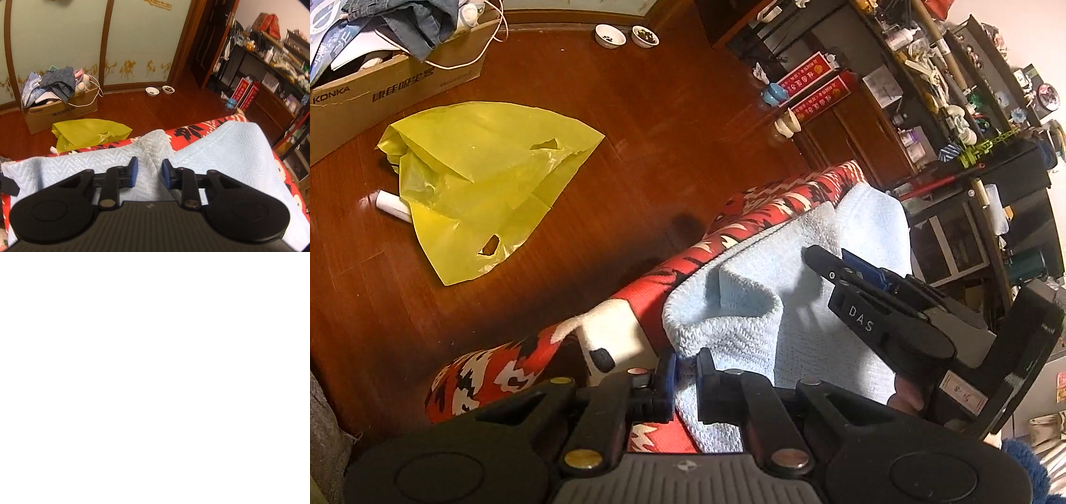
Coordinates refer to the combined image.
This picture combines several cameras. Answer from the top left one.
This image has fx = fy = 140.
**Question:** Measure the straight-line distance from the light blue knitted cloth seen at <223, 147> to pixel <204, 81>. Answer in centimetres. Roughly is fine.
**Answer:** Approximately 156 centimetres

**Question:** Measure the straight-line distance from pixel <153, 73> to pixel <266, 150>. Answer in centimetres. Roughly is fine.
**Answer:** Approximately 122 centimetres

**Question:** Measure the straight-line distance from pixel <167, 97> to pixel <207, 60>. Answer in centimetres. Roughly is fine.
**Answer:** Approximately 81 centimetres

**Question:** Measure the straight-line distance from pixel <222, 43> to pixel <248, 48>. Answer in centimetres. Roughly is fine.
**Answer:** Approximately 31 centimetres

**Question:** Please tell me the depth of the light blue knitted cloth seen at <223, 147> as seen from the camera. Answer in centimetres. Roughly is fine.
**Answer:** Approximately 22 centimetres

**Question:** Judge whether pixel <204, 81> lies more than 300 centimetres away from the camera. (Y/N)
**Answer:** N

